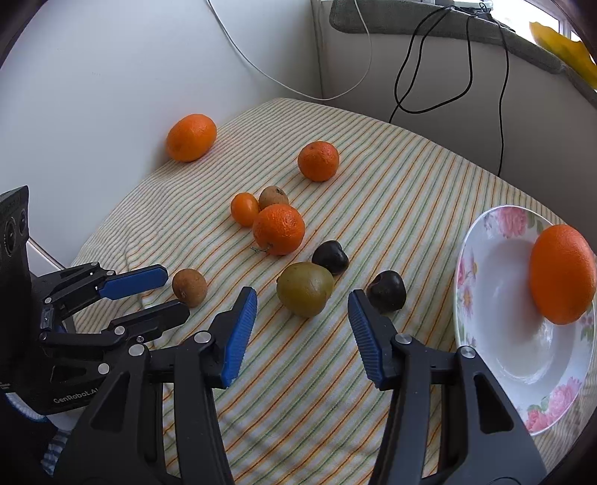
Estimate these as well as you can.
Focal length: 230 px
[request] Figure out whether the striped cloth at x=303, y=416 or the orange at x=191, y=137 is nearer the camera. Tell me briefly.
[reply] The striped cloth is closer to the camera.
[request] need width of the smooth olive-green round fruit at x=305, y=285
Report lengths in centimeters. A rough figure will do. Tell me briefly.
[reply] About 3 centimetres, judging by the image.
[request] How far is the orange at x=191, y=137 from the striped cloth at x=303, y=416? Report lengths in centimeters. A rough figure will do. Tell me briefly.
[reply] They're about 29 centimetres apart.
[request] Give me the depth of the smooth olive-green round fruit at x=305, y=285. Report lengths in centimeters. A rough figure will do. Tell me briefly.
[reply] Looks like 12 centimetres.
